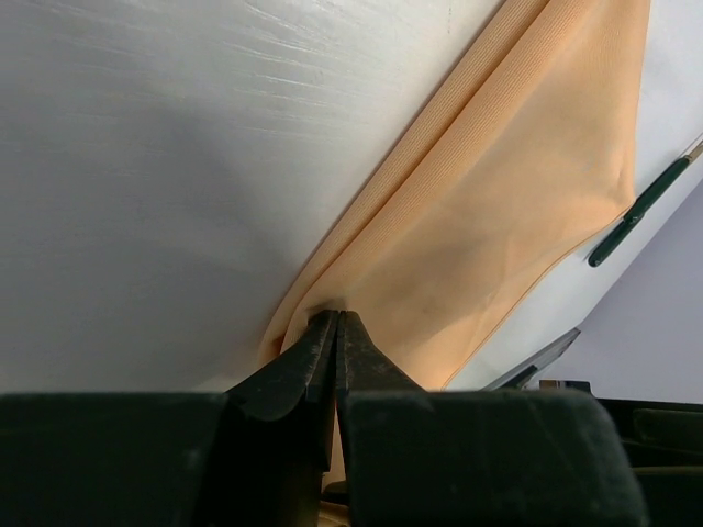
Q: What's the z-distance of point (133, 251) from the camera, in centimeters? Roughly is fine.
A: 8 cm.
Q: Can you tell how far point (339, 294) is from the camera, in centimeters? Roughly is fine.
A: 14 cm.
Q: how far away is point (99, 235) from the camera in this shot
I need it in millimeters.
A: 78 mm.
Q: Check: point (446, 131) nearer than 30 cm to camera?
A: Yes.
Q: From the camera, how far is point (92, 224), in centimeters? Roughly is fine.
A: 8 cm.
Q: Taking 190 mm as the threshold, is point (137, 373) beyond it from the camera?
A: No.
